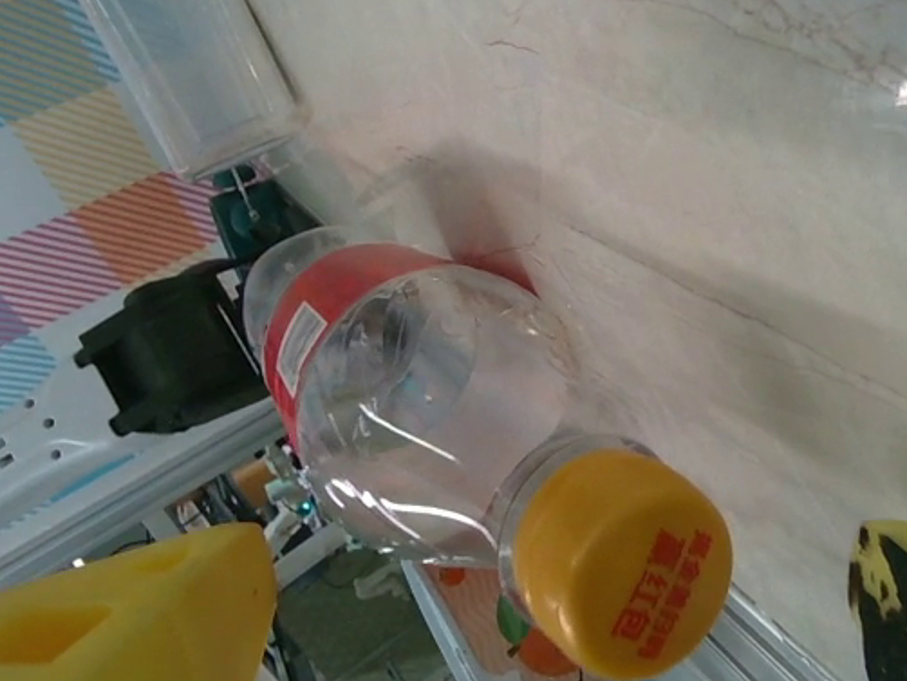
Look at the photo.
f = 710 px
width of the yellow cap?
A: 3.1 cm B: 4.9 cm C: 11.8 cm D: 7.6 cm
A
